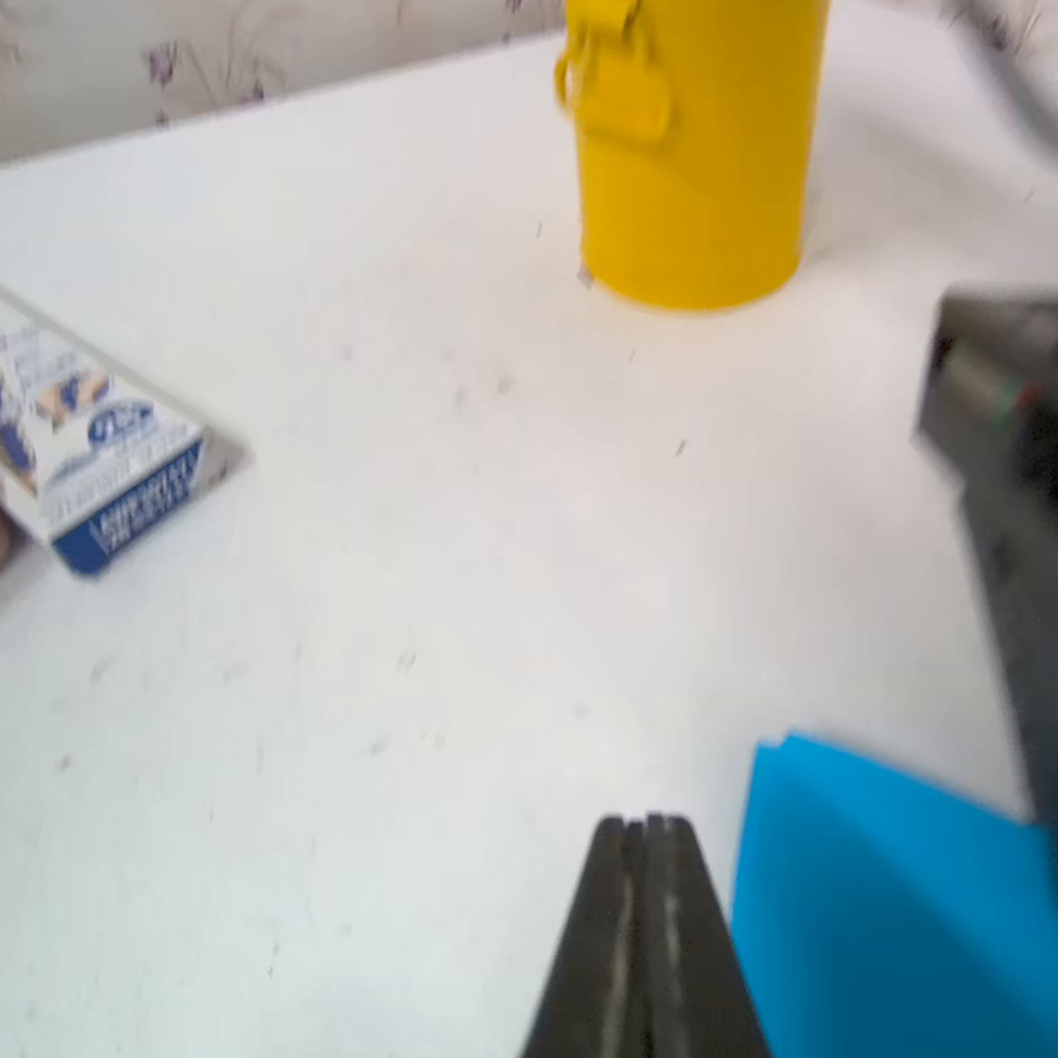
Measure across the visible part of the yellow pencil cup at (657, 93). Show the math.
True size ≈ 8.6 cm
Endpoints: (557, 92), (815, 95)
Apparent size = √((815 - 557)² + (95 - 92)²) = 258 px
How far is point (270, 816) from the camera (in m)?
0.157
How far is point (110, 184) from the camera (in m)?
0.361
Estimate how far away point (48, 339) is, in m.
0.249
